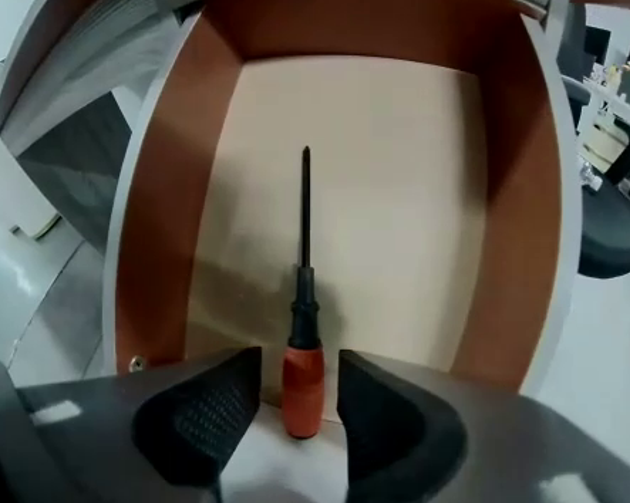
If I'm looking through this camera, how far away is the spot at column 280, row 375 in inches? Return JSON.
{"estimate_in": 5.1}
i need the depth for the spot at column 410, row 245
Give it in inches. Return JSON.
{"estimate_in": 4.6}
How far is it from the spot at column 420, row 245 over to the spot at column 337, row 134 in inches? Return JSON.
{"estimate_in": 3.2}
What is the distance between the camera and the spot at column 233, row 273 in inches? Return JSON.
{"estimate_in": 5.0}
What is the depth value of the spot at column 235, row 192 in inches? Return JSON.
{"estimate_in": 4.9}
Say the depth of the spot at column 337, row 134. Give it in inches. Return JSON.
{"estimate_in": 4.7}
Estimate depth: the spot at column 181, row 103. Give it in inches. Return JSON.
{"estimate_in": 3.5}
